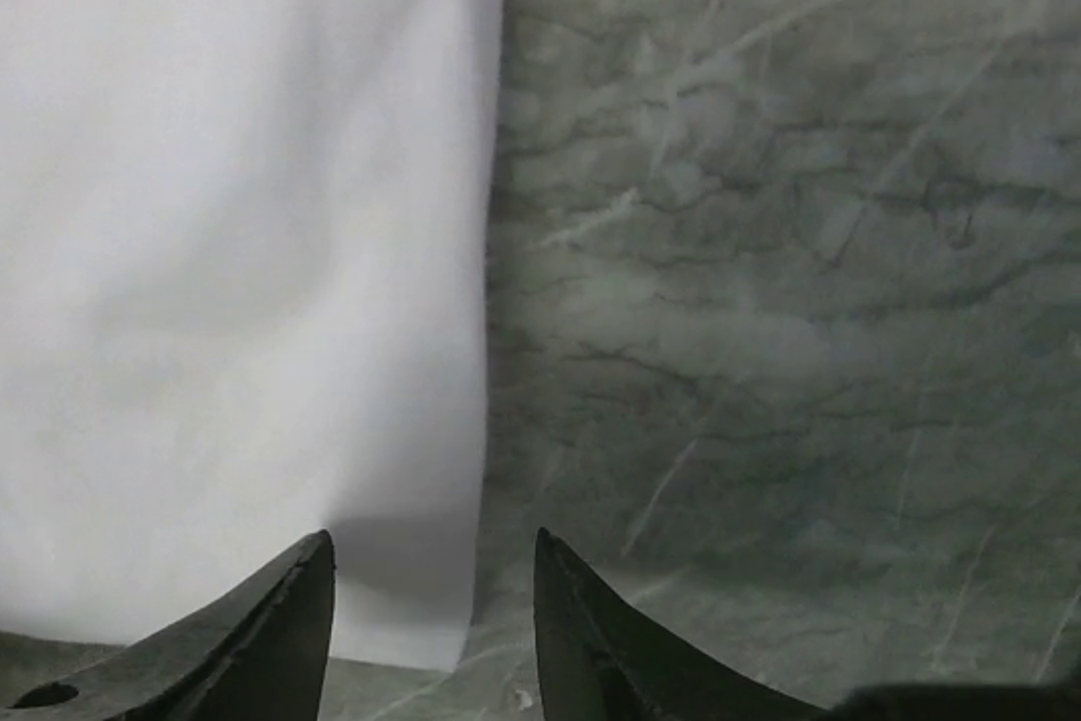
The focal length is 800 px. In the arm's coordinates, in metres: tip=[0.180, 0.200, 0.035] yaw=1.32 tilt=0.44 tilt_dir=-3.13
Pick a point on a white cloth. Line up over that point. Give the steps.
White cloth: at (140, 235)
Going straight down, the gripper lands at: (439, 527)
Gap right in the image ≈ -0.047 m
Gap up in the image ≈ 0.059 m
Image right, in the arm's axes = (cos(yaw), sin(yaw)) = (cos(1.32), sin(1.32)) = (0.248, 0.969)
Image up, in the arm's axes = (-sin(yaw), cos(yaw)) = (-0.969, 0.248)
Move = gap right × image right + gap up × image up = -0.047 × (0.248, 0.969) + 0.059 × (-0.969, 0.248) = (-0.069, -0.031) m
Target = tip + move = (0.180, 0.200) + (-0.069, -0.031) = (0.111, 0.169) m
Length of the move = √((-0.069)² + (-0.031)²) = 0.076 m
Lined up to begin with (within 0.02 m)? 0.076 ≥ 0.02, so no
